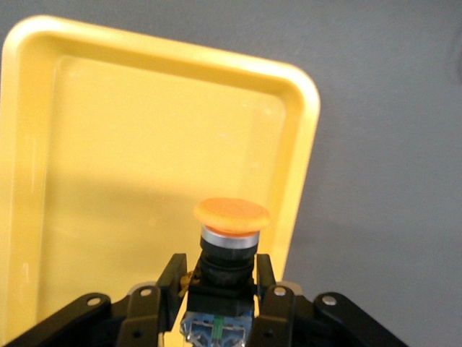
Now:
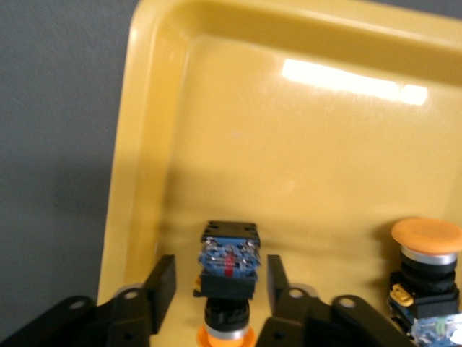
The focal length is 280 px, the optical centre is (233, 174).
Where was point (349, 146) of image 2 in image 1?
[169, 128]
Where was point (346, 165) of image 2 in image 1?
[169, 141]
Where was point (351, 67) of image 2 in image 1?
[165, 76]
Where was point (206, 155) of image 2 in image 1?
[74, 136]
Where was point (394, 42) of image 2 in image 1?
[173, 60]
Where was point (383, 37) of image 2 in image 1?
[165, 57]
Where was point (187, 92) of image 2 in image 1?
[57, 94]
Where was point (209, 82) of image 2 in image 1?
[72, 87]
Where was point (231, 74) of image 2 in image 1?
[86, 81]
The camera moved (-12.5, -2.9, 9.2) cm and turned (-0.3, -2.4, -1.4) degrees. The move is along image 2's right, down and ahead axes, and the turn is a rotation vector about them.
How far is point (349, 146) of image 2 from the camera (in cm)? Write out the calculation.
Same point in image 1: (169, 128)
Lens distortion: small
Without the rotation = (169, 128) rotated by (0.3, 2.4, 1.4) degrees = (182, 125)
Shift in x = 182 − 349 = -167 px
Pixels from centre = 182 − 233 = -51 px
Depth = (focal length × move right − pixels from centre × move ahead) / shift = (280 × (-12.5) − (-51) × 9.2) / (-167) = (-3500 − (-469.2)) / (-167) = -3030.8 / (-167) = 18.1 cm
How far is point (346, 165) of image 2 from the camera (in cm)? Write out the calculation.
Same point in image 1: (169, 141)
Lens distortion: small
Without the rotation = (169, 141) rotated by (0.3, 2.4, 1.4) degrees = (182, 138)
Shift in x = 182 − 346 = -164 px
Pixels from centre = 182 − 233 = -51 px
Depth = (focal length × move right − pixels from centre × move ahead) / shift = (280 × (-12.5) − (-51) × 9.2) / (-164) = (-3500 − (-469.2)) / (-164) = -3030.8 / (-164) = 18.5 cm
